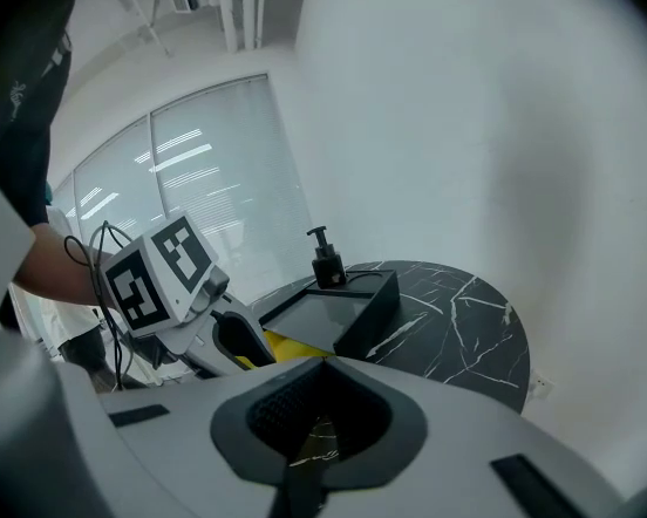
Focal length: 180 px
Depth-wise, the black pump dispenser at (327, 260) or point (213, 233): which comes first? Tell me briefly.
Looks like the black pump dispenser at (327, 260).

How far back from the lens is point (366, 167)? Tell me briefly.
Maybe 830 mm.

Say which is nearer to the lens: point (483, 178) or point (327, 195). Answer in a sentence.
It's point (483, 178).

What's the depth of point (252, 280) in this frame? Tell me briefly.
1161 mm.

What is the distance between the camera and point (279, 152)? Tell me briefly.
Depth: 1278 mm.

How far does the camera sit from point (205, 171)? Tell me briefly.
Close to 1177 mm.

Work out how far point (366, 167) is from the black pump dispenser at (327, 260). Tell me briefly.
672 mm

